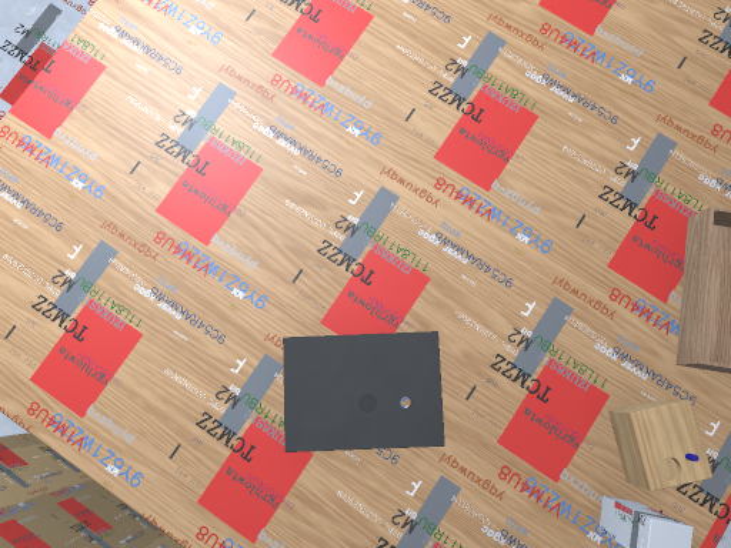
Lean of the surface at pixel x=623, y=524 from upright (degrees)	0
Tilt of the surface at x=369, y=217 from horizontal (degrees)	0
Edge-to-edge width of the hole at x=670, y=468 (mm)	23
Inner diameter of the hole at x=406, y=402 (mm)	13
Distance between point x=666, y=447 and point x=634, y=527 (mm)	93
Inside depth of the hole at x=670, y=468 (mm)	11
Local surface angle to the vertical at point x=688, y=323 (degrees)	0
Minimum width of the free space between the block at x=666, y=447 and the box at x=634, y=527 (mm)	20
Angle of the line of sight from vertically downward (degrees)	10
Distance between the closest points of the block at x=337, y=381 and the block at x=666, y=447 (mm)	192
